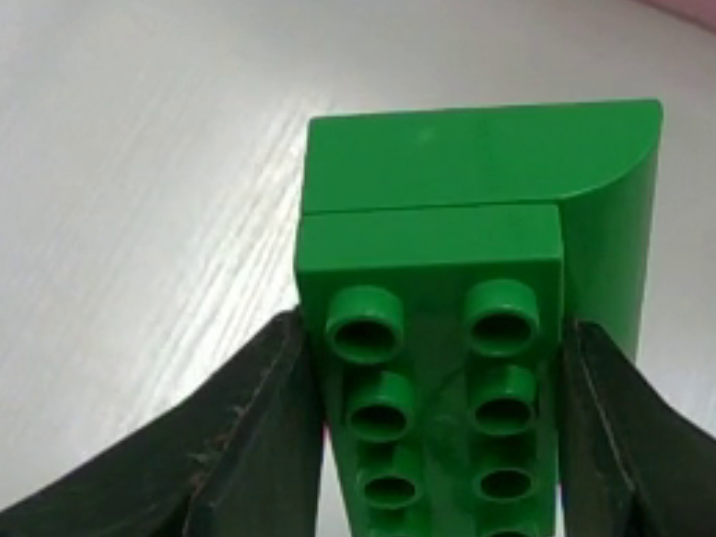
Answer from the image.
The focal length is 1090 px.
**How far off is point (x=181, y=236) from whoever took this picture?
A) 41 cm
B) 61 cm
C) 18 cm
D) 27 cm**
A)

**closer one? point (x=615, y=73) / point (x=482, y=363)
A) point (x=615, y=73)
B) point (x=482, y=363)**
B)

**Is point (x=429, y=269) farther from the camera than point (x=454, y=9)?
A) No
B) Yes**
A)

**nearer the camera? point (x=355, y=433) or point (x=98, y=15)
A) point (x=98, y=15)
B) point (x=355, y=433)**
B)

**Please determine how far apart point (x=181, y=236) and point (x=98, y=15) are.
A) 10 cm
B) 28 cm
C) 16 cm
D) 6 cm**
A)

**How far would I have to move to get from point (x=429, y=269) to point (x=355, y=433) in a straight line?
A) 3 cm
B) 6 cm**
A)

